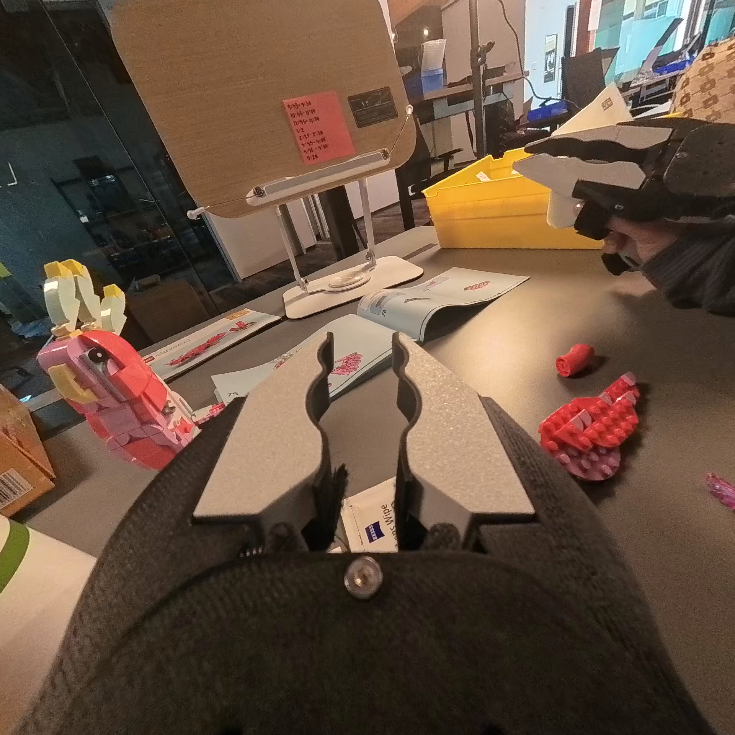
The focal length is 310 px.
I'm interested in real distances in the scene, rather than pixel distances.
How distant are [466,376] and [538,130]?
3.86 metres

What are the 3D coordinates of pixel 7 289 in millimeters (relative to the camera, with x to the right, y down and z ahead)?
(-4109, -888, 3516)

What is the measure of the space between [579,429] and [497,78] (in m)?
2.89

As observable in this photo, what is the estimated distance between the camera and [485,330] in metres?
0.31

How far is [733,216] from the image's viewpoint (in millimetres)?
216

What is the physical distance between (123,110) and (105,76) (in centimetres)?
27.7

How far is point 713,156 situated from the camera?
0.21 meters

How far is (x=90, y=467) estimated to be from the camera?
0.927ft

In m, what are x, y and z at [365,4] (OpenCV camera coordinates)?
(-0.003, -0.491, 0.417)

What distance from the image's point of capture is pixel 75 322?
0.17 meters

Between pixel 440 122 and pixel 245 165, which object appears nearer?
pixel 245 165

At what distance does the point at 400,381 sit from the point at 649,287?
1.112ft

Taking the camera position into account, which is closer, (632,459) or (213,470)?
(213,470)

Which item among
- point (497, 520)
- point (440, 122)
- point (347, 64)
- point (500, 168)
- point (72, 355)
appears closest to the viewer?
point (497, 520)

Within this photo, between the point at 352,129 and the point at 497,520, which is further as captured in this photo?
the point at 352,129

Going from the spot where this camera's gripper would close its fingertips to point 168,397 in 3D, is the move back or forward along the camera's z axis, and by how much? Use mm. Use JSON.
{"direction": "forward", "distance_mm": 60}

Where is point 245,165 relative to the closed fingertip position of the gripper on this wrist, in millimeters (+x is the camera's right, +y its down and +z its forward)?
(-156, -245, 244)

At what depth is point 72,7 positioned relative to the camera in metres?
2.38

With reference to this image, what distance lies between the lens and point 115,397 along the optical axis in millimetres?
172

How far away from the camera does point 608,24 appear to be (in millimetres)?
4375

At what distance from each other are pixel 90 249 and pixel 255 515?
206.55 inches

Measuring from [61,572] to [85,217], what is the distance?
5165 millimetres

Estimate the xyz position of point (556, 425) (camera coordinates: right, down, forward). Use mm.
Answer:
(106, 33, 173)

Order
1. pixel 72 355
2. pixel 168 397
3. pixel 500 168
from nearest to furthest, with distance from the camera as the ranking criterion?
pixel 72 355 → pixel 168 397 → pixel 500 168

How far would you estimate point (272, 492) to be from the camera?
0.07 metres

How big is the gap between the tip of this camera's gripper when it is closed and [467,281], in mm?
315

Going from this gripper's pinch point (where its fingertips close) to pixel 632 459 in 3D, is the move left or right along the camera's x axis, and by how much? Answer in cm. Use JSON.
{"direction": "right", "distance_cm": 14.4}
